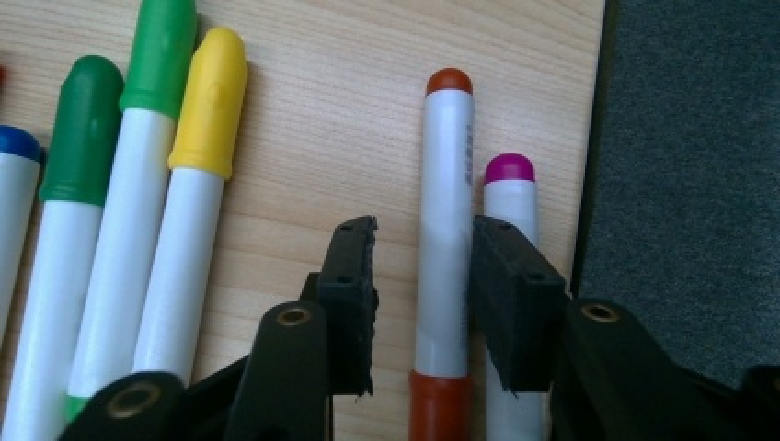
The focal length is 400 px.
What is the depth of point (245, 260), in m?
0.12
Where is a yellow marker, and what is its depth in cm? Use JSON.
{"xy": [201, 157], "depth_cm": 11.5}
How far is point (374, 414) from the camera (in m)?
0.12
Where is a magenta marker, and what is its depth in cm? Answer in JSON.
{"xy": [512, 408], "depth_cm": 8.6}
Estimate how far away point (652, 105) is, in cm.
81.8
